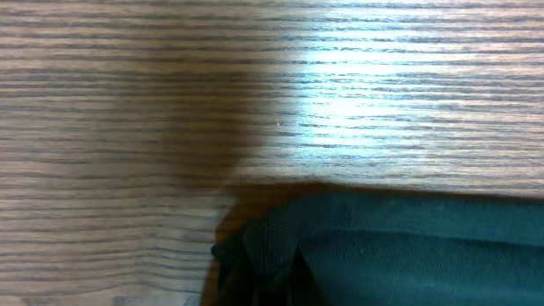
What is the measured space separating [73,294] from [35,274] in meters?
0.02

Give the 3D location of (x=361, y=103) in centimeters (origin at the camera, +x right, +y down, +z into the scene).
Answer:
(3.3, -1.8, 10.3)

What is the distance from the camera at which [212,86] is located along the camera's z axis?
10.1cm

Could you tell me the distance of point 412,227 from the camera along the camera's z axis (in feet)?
0.36

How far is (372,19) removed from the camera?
9.7 centimetres

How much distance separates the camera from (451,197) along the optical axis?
0.366 ft

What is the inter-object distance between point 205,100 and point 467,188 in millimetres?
107

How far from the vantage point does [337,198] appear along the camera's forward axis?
0.358 ft

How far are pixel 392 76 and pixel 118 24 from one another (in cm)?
9.7

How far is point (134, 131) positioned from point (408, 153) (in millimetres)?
102

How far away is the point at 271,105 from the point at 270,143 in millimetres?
14

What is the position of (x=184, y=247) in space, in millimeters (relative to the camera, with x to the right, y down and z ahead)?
(-35, 38, 114)

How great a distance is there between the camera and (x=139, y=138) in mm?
104

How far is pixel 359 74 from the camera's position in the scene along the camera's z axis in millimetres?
101

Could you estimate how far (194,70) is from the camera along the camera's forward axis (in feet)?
0.33

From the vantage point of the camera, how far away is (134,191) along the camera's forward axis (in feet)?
0.36

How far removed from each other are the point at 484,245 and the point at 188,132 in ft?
0.41

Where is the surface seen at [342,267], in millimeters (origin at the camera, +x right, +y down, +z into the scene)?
(28, 45, 112)
